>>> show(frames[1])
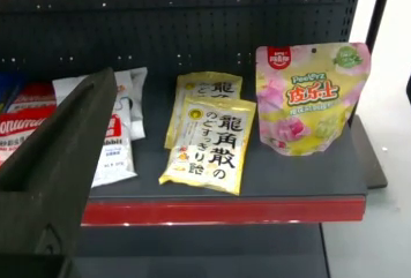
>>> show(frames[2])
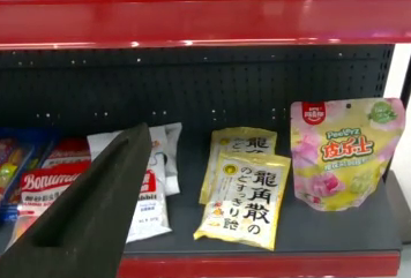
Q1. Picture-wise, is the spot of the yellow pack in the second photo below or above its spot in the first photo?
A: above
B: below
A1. B

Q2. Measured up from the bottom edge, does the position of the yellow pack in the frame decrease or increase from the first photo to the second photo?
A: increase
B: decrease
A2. B

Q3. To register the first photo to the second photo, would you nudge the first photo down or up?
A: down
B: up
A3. A

